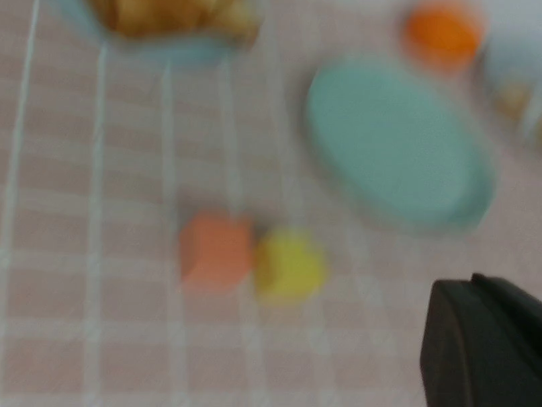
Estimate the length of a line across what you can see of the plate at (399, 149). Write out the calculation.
Actual span: about 18.7 cm
Edges: (311, 86), (488, 206)
Span in the image = sqrt((488 - 311)^2 + (206 - 86)^2) = 214 px
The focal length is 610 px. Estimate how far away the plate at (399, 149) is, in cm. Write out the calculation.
Distance = focal length * actual span / span in the image = 610 * 18.7 / 214 = 53.3 cm
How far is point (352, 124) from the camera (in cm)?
52.4
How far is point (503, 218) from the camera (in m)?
0.549
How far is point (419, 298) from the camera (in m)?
0.447
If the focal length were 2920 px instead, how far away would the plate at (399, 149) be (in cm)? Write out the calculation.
Distance = focal length * actual span / span in the image = 2920 * 18.7 / 214 = 255.2 cm
